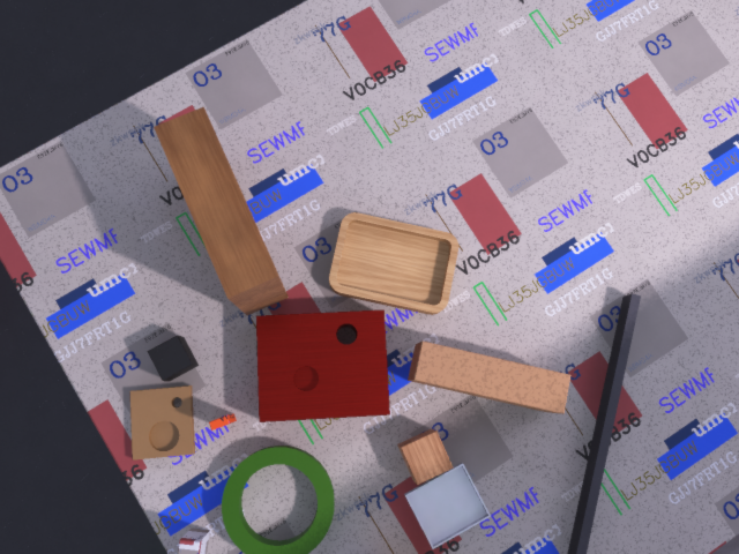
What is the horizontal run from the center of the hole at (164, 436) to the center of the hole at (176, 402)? 3.5 centimetres
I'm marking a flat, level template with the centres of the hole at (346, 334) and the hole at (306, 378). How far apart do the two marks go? 5.9 centimetres
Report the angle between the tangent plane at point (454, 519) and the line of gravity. 90°
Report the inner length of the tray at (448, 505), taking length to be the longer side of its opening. 6.3 centimetres
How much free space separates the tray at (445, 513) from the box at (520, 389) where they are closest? 6.9 centimetres
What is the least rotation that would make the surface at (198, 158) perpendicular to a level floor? 90°
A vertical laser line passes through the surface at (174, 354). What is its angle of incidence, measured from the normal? 0°
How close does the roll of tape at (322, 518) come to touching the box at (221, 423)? 3.6 centimetres
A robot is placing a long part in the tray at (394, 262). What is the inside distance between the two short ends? 11.0 centimetres
